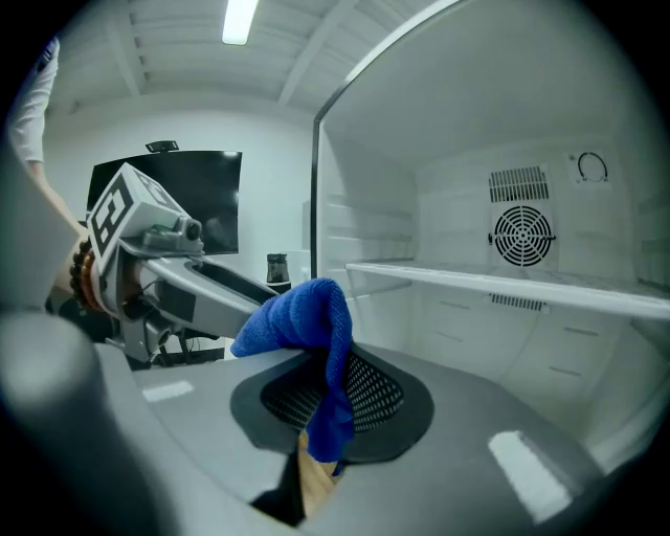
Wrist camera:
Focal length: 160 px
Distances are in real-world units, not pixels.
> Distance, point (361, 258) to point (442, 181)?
8.2in
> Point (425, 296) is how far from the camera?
11.0in
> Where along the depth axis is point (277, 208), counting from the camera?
57.5in
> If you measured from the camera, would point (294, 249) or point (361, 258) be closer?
point (361, 258)
